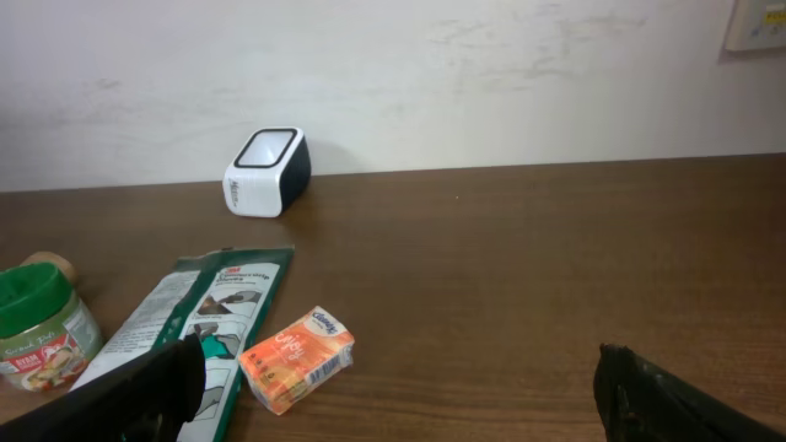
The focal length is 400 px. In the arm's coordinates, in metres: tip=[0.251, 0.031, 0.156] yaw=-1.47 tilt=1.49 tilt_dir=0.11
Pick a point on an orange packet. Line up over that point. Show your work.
Orange packet: pixel (292, 361)
Where the gripper would land: below the image
Gap right in the image ≈ -0.087 m
Gap up in the image ≈ 0.131 m
Image right, in the arm's axes = (cos(yaw), sin(yaw)) = (cos(-1.47), sin(-1.47)) = (0.101, -0.995)
Image up, in the arm's axes = (-sin(yaw), cos(yaw)) = (0.995, 0.101)
Move = gap right · image right + gap up · image up = -0.087 · (0.101, -0.995) + 0.131 · (0.995, 0.101) = (0.122, 0.100) m
Goal = tip + move = (0.251, 0.031) + (0.122, 0.100) = (0.373, 0.131) m
Length of the move = √(0.122² + 0.100²) = 0.158 m
Already lined up (within 0.02 m)? 0.158 ≥ 0.02, so no
